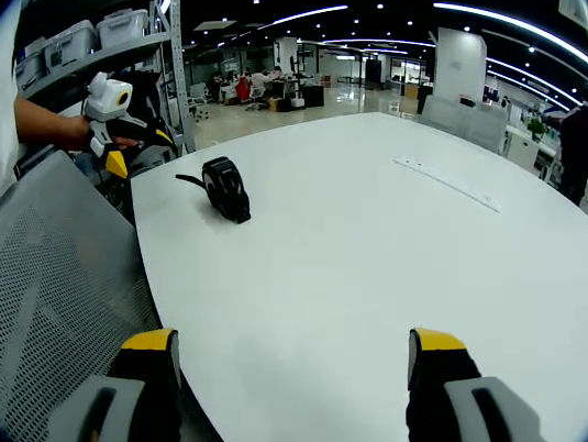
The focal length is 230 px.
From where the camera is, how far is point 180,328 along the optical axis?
0.669 ft

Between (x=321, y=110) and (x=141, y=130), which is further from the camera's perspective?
(x=321, y=110)

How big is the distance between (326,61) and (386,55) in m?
1.665

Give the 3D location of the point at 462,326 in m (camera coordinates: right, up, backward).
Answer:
(0.184, -0.114, -0.185)

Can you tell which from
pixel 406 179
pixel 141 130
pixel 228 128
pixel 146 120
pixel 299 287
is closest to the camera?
pixel 299 287

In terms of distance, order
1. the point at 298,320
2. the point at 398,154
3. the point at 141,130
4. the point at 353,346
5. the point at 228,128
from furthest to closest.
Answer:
the point at 228,128, the point at 398,154, the point at 141,130, the point at 298,320, the point at 353,346

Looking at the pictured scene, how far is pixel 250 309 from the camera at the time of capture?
0.226m

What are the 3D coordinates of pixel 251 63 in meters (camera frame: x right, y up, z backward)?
(-1.133, 4.159, -5.031)

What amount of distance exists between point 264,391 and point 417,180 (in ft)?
1.542

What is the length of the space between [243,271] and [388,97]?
6.262 metres

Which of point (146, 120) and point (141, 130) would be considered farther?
point (146, 120)

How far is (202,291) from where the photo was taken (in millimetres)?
243

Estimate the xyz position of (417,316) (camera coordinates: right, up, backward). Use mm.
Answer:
(130, -100, -206)

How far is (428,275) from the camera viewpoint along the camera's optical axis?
0.814ft

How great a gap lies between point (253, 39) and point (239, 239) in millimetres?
6558

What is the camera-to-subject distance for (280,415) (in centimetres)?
13.9

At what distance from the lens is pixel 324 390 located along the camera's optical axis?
6.15 inches

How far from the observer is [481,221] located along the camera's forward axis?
32.7 cm

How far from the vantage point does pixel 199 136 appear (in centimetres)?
325.6

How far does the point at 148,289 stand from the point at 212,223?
14.2cm

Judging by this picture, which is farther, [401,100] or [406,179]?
[401,100]

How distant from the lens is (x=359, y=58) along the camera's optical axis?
4.872 m

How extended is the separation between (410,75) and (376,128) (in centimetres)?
591.7
